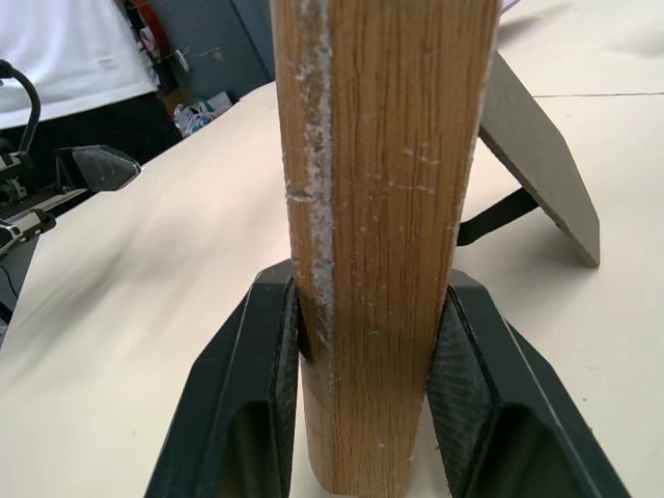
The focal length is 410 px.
camera-to-point at 211,371 distance	6.1cm
camera-to-point at 297,298 distance	7.8cm
camera-to-point at 410,446 distance	9.5cm
camera-to-point at 148,276 distance	31.7cm
